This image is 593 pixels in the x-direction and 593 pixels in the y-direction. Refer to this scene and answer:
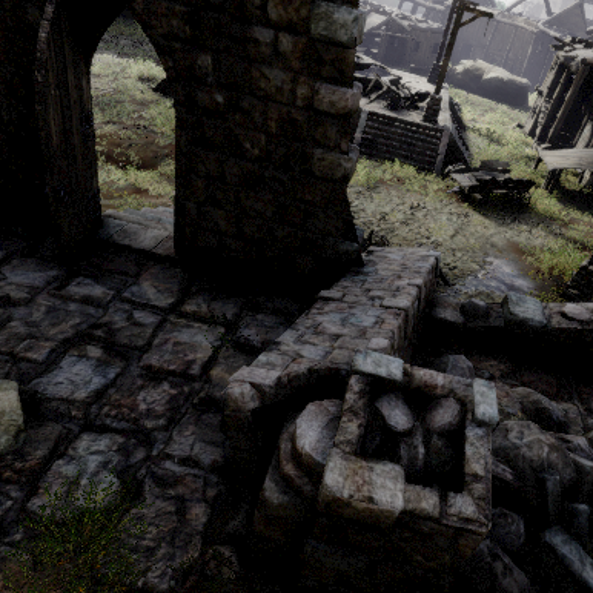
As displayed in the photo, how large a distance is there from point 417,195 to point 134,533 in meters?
16.0

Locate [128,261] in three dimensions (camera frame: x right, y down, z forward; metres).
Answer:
(-2.86, -0.61, 9.05)

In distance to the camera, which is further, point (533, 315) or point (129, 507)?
point (533, 315)

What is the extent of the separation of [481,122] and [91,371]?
30.4 meters

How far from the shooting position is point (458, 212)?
17688 mm

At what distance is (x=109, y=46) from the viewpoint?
29.0 m

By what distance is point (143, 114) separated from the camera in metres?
20.6

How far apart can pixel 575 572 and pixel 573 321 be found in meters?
4.31

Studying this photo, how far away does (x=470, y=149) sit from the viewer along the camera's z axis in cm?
2485

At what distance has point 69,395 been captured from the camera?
6471mm

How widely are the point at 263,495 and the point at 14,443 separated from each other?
3.13m

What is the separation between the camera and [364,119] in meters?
21.2

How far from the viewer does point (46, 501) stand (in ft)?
17.5

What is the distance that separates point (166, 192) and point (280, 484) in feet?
44.7

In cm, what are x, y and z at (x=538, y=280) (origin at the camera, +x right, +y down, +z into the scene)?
(754, -51, 1441)

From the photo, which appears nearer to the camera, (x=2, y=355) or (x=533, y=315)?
(x=2, y=355)

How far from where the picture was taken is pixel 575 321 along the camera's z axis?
7900mm

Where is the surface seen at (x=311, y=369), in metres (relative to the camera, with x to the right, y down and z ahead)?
(0.19, 0.78, 5.27)

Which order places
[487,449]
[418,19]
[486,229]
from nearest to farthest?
1. [487,449]
2. [486,229]
3. [418,19]

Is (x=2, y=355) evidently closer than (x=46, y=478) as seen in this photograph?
No

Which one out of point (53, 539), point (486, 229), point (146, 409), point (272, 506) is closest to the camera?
point (272, 506)

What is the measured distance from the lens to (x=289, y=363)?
211 inches

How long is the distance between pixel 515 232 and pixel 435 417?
14828 millimetres
